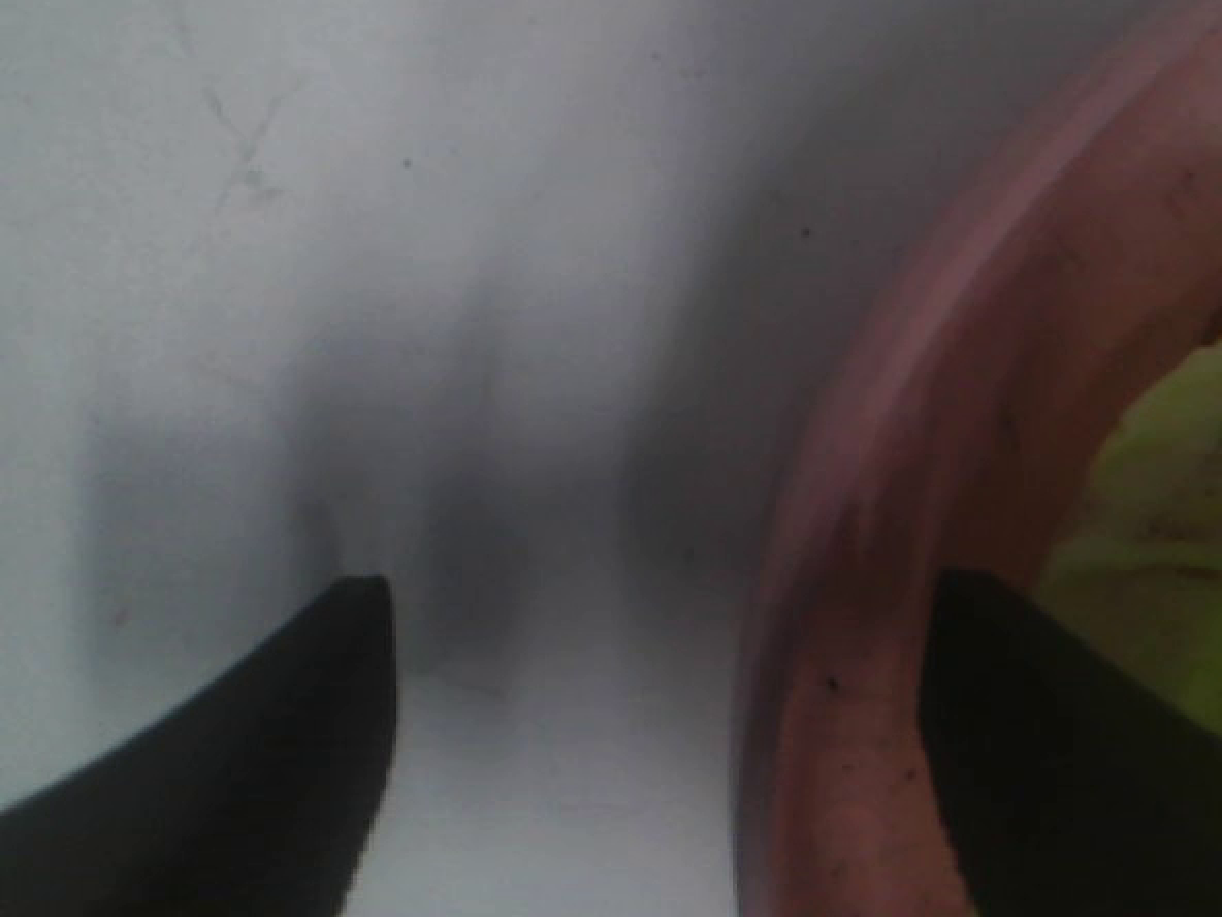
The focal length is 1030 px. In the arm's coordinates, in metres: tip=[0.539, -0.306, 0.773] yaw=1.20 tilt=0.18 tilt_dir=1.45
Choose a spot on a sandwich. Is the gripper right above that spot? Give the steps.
Sandwich: pixel (1218, 546)
Where the gripper would land: (639, 585)
Offset right in the image ~ 0.062 m
Offset up in the image ~ 0.014 m
Image right, in the arm's axes = (cos(yaw), sin(yaw)) = (cos(1.20), sin(1.20)) = (0.362, 0.932)
Image up, in the arm's axes = (-sin(yaw), cos(yaw)) = (-0.932, 0.362)
Move = offset right * image right + offset up * image up = 0.062 * (0.362, 0.932) + 0.014 * (-0.932, 0.362) = (0.009, 0.063) m
New position = tip + move = (0.539, -0.306) + (0.009, 0.063) = (0.548, -0.243) m
Length of the move = sqrt(0.009**2 + 0.063**2) = 0.064 m
Lined up (within 0.02 m)? 0.064 >= 0.02, so no
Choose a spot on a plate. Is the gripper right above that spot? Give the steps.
Plate: pixel (890, 546)
Where the gripper would land: (639, 585)
Offset right in the image ~ 0.030 m
Offset up in the image ~ 0.008 m
Image right, in the arm's axes = (cos(yaw), sin(yaw)) = (cos(1.20), sin(1.20)) = (0.362, 0.932)
Image up, in the arm's axes = (-sin(yaw), cos(yaw)) = (-0.932, 0.362)
Move = offset right * image right + offset up * image up = 0.030 * (0.362, 0.932) + 0.008 * (-0.932, 0.362) = (0.003, 0.031) m
New position = tip + move = (0.539, -0.306) + (0.003, 0.031) = (0.542, -0.275) m
Length of the move = sqrt(0.003**2 + 0.031**2) = 0.031 m
Lined up (within 0.02 m)? 0.031 >= 0.02, so no
